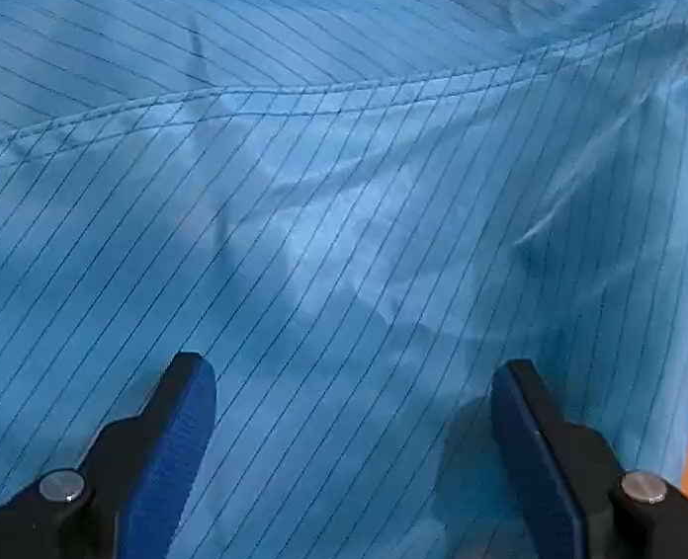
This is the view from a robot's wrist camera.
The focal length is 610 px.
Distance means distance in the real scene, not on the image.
How far off is the point at (162, 208) from the point at (391, 481)? Tell me briefly.

It comes to 72 mm.

Which object has the greater depth, the point at (597, 463) or the point at (116, 329)? Tell me briefly.

Looks like the point at (116, 329).

How far from the camera would you say the point at (391, 481) is? Tell me briefly.

Roughly 122 mm from the viewpoint.

